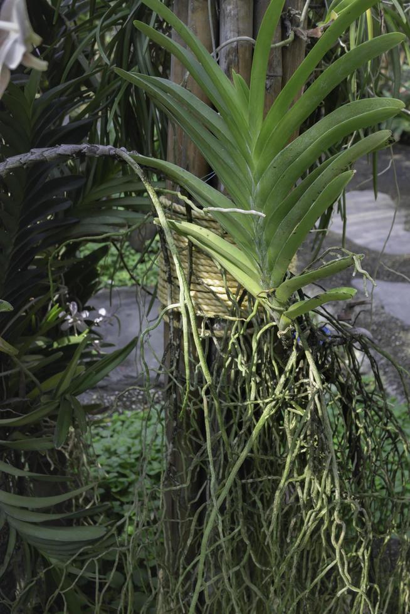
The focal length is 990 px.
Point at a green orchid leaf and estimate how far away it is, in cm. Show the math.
Location: (312, 277)
Edges: (275, 295), (353, 257)
Apparent size = sqrt((353 - 275)^2 + (295 - 257)^2) = 87 px
True size ≈ 13.0 cm
Depth = focal length * true size / apparent size = 990 * 13.0 / 87 = 147.9 cm
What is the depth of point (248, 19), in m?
1.652
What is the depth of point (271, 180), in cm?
149.6
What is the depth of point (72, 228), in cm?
197.9
